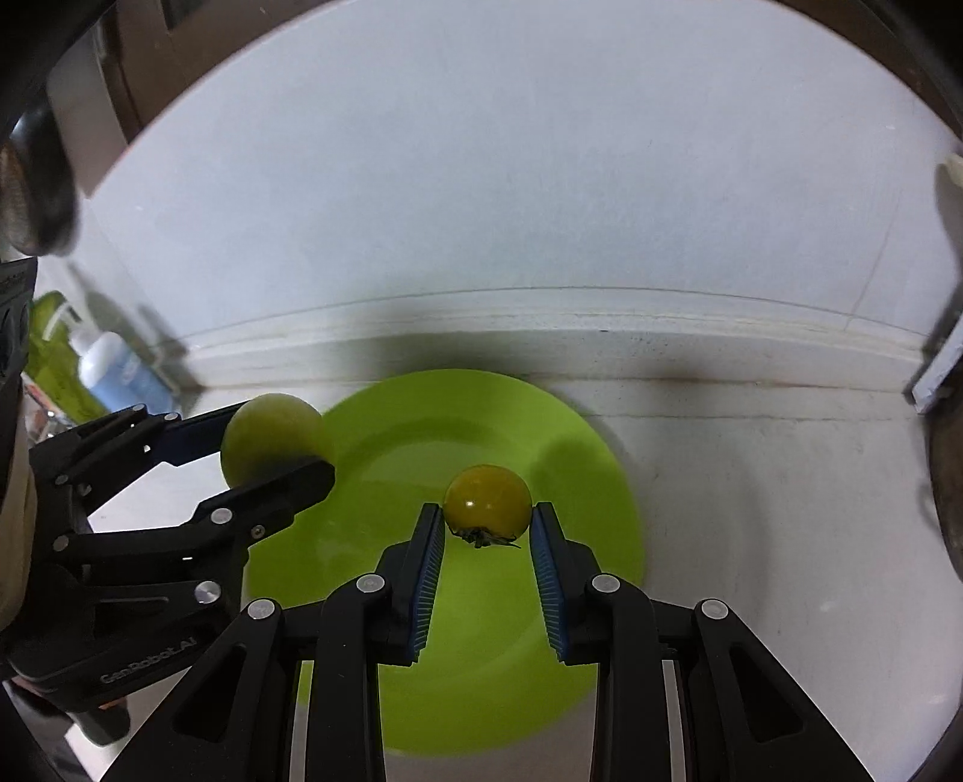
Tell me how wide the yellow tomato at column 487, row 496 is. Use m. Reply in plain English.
The span of the yellow tomato at column 487, row 496 from edge to edge is 0.030 m.
